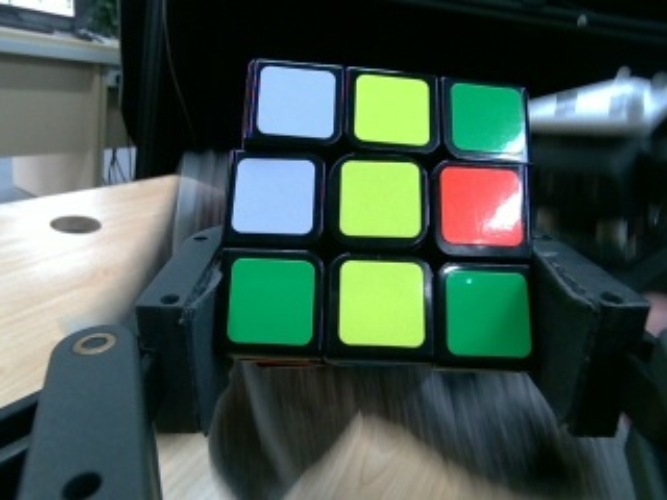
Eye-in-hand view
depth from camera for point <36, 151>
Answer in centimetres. Roughly 158.6cm.
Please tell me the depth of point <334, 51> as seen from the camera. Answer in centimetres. The depth is 127.7cm.
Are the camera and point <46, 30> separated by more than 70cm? Yes.
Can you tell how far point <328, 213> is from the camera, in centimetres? I'd estimate 9.1cm.
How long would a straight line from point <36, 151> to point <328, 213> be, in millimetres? Roughly 1869mm.
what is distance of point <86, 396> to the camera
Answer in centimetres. Looks like 5.9cm.
